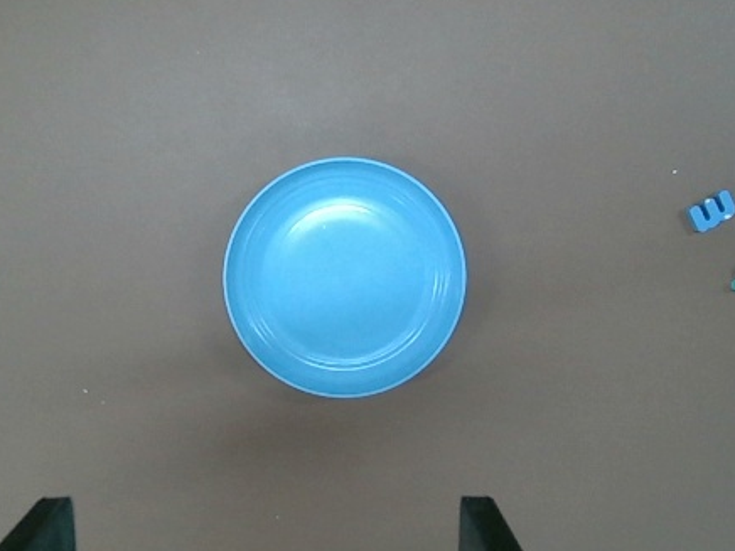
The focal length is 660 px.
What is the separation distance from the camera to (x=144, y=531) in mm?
566

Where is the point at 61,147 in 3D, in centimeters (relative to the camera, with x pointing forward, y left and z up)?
(52.1, 25.4, 10.7)

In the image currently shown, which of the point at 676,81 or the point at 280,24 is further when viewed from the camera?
the point at 676,81

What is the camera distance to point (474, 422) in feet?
1.92

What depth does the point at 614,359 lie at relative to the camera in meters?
0.59

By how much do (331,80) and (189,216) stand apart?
0.537ft

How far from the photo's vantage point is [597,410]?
1.947 ft

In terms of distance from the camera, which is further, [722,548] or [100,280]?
[722,548]

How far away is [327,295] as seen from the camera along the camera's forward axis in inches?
21.74

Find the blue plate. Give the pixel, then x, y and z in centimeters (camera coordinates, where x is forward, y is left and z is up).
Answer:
(343,277), at (55.2, 2.1, -0.1)

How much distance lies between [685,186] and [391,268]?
0.26 metres

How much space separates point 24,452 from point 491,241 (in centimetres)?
44.5

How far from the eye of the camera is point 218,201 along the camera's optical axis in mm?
539

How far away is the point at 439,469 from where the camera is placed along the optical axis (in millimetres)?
586

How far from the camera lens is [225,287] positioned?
1.715ft

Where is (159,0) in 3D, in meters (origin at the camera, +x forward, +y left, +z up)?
(0.515, 0.170, 0.224)

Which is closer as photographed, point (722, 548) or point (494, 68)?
point (494, 68)

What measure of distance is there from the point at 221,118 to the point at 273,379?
0.23 m
